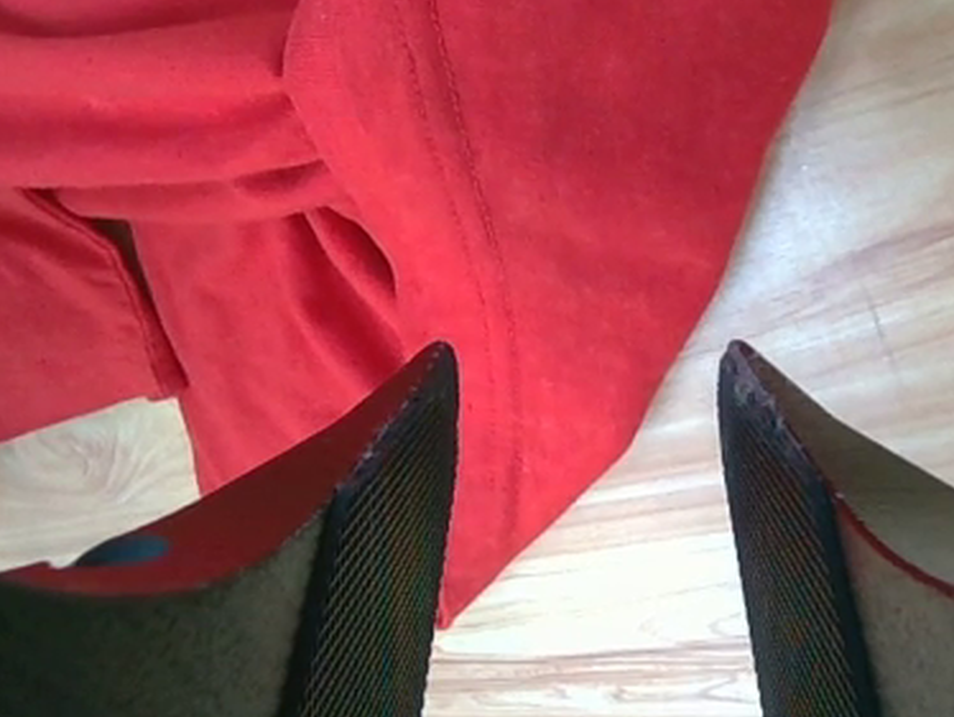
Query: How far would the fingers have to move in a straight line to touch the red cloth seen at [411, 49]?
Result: 62 mm.
